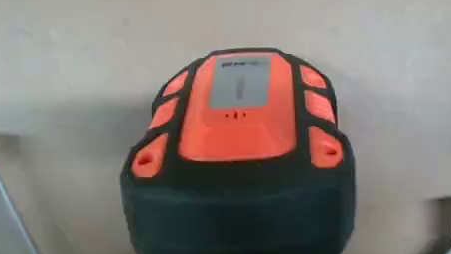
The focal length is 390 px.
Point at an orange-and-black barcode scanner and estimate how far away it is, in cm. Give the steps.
Location: (237, 178)
Endpoints: (123, 175), (353, 160)
Span in pixels = sqrt((353 - 123)^2 + (175 - 160)^2) = 230 px
Actual span: about 5.0 cm
Distance from the camera = focal length * actual span / span in pixels = 390 * 5.0 / 230 = 8.5 cm
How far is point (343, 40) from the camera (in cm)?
19.0
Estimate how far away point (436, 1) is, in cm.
18.5
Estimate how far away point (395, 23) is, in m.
0.19
